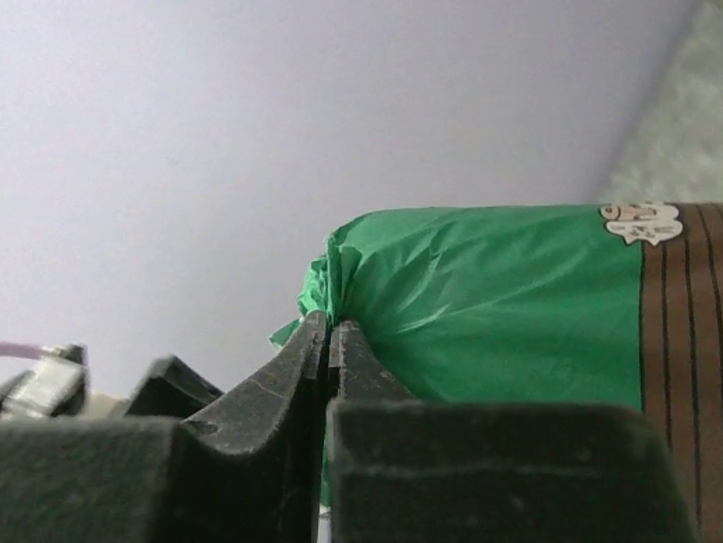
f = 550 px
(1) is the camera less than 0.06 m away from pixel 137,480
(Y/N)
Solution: Y
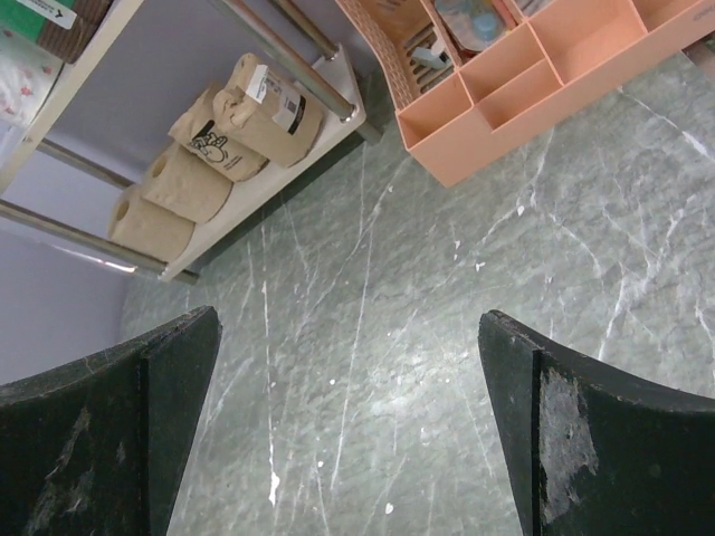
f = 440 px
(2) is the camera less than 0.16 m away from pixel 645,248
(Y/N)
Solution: N
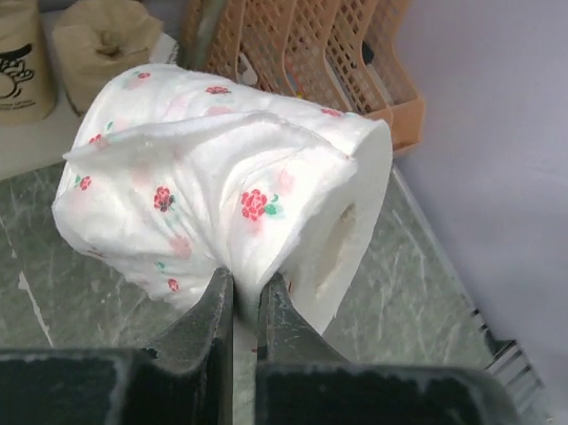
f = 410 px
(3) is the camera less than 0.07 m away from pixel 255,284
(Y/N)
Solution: N
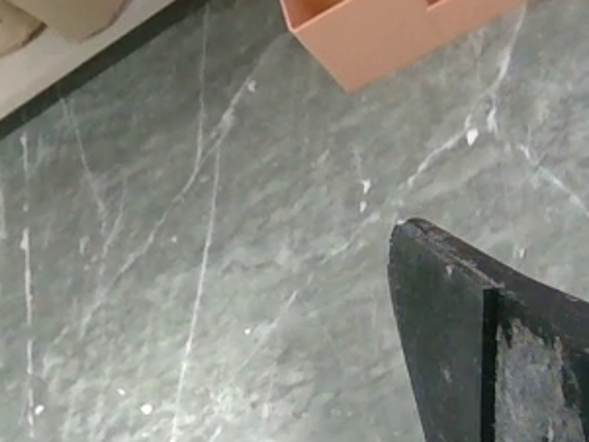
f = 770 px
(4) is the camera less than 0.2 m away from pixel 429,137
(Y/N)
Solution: N
